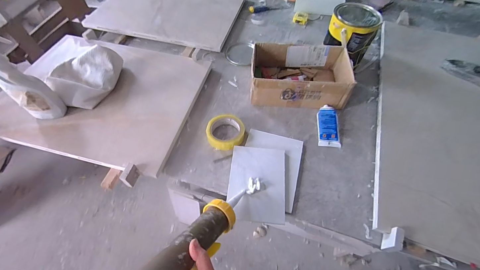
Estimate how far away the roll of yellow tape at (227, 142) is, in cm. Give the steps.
Opposite edges: (205, 132), (245, 132)
Real size ≈ 10.9 cm
Size in pixels = 245 - 205 = 40 px
Focal length ≈ 230 px
Distance = focal length × real size / size in pixels = 230 × 10.9 / 40 = 62.7 cm
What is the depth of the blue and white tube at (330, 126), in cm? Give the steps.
Opposite edges: (327, 104), (329, 146)
Real size ≈ 12.0 cm
Size in pixels = √((329 - 327)² + (146 - 104)²) = 42 px
Distance = focal length × real size / size in pixels = 230 × 12.0 / 42 = 65.7 cm
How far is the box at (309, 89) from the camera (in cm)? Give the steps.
Opposite edges: (250, 73), (355, 78)
Real size ≈ 32.3 cm
Size in pixels = √((355 - 250)² + (78 - 73)²) = 105 px
Distance = focal length × real size / size in pixels = 230 × 32.3 / 105 = 70.8 cm
